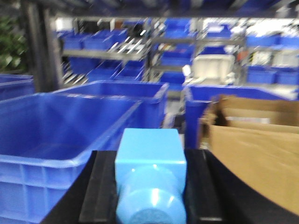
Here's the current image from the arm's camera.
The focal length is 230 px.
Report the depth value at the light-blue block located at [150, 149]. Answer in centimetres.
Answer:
About 10.1 cm.
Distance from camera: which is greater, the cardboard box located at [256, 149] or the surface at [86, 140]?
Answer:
The surface at [86, 140].
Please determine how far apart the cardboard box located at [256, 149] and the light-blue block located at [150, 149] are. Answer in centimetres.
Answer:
About 28.1 cm.
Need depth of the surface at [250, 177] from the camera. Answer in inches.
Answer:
About 13.5 in.
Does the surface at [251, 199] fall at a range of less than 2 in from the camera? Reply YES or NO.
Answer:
NO.
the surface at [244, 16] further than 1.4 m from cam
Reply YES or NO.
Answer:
NO.
